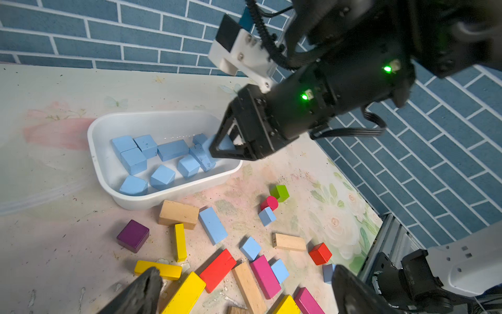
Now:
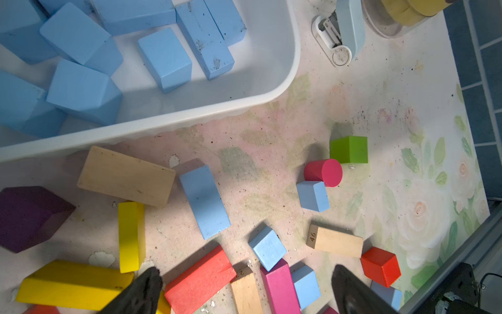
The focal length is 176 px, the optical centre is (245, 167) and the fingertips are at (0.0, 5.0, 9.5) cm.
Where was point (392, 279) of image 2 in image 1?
[328, 258]
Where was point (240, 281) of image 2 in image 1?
[239, 266]
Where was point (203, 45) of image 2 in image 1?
[202, 159]
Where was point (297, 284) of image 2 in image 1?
[272, 266]
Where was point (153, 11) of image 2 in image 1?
[181, 150]
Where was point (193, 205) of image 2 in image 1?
[207, 227]
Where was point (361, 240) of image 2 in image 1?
[304, 239]
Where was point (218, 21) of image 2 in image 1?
[206, 151]
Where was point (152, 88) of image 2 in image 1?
[182, 178]
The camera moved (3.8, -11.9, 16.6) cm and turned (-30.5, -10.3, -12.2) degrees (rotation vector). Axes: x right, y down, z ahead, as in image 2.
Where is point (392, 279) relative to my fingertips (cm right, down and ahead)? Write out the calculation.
In image 1: (328, 258)
Lens distortion: small
With the camera's turn undone = (328, 258) rotated by (30.5, 10.3, 12.2) degrees = (344, 178)
Parallax in y = 178 − 279 = -101 px
Pixels from centre = 178 − 167 = 11 px
Depth = (focal length × move down − pixels from centre × move ahead) ÷ parallax = (176 × (-11.9) − 11 × 16.6) ÷ (-101) = (-2094.4 − 182.6) ÷ (-101) = -2277 ÷ (-101) = 22.5 cm
Right of the camera ≈ 19.0 cm
Down from the camera ≈ 13.3 cm
From the fingertips = (right, down, depth) − fingertips = (19.0, 13.3, 22.5) − (0.0, 5.0, 9.5) = (19.0, 8.3, 13.0) cm
Is that point where the fingertips would close? no
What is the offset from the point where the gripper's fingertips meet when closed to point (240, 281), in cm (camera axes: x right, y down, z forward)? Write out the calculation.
In image 1: (239, 266)
Lens distortion: small
With the camera's turn undone = (239, 266) rotated by (30.5, 10.3, 12.2) degrees = (261, 164)
Parallax in y = 164 − 281 = -117 px
Pixels from centre = 164 − 167 = -3 px
Depth = (focal length × move down − pixels from centre × move ahead) ÷ parallax = (176 × (-11.9) − (-3) × 16.6) ÷ (-117) = (-2094.4 − (-49.8)) ÷ (-117) = -2044.6 ÷ (-117) = 17.5 cm
Right of the camera ≈ -0.4 cm
Down from the camera ≈ 10.6 cm
From the fingertips = (right, down, depth) − fingertips = (-0.4, 10.6, 17.5) − (0.0, 5.0, 9.5) = (-0.4, 5.6, 8.0) cm
Is that point where the fingertips would close? no
